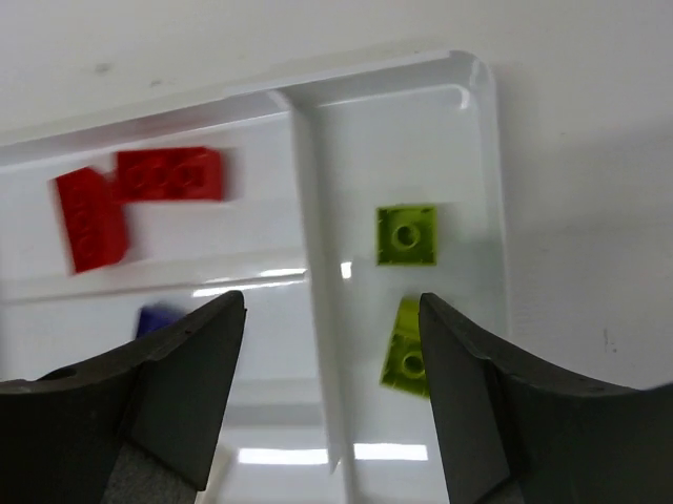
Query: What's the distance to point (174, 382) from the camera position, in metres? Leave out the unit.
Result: 0.09
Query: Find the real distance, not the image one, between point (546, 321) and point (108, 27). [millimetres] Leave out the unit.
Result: 326
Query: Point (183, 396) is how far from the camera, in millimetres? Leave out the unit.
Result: 96
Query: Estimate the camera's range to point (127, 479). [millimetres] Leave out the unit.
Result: 74
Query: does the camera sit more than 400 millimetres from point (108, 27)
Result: no
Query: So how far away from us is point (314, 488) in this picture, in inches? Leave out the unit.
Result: 10
